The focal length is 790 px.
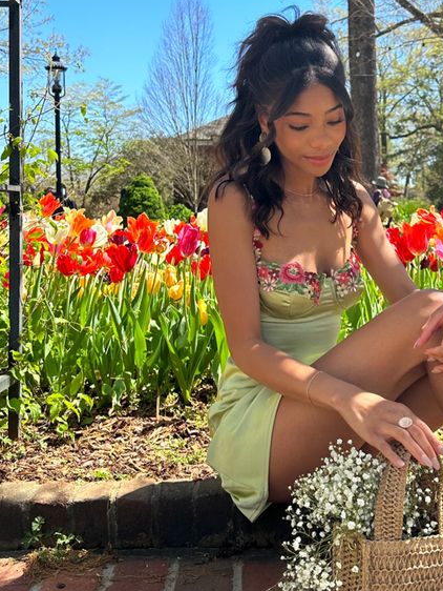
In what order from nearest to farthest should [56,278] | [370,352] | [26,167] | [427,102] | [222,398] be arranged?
[370,352]
[222,398]
[26,167]
[56,278]
[427,102]

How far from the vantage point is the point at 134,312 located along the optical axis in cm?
293

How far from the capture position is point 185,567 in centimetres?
209

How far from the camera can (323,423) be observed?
178 centimetres

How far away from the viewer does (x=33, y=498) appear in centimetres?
215

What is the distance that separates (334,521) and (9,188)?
1536 mm

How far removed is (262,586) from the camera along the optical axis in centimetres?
198

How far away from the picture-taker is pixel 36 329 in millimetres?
2825

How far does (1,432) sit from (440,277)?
6.48 ft

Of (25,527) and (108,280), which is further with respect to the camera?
(108,280)

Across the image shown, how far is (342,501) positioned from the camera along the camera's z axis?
153 centimetres

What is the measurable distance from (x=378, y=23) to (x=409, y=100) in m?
16.3

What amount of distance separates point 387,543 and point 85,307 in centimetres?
182

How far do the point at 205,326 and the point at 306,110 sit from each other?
1241 mm

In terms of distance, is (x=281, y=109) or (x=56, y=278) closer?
(x=281, y=109)

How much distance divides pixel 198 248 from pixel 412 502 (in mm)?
1960

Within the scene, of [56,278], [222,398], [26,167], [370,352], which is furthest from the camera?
[56,278]

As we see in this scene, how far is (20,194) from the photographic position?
2.61 metres

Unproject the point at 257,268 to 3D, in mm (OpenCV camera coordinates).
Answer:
(95, -71, 2059)

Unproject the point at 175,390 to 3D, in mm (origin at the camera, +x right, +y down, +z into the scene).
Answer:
(-168, 351, 3022)

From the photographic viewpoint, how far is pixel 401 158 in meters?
28.7

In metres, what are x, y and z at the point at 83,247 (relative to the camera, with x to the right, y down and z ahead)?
(-0.57, -0.20, 3.34)

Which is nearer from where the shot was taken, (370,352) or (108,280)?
(370,352)
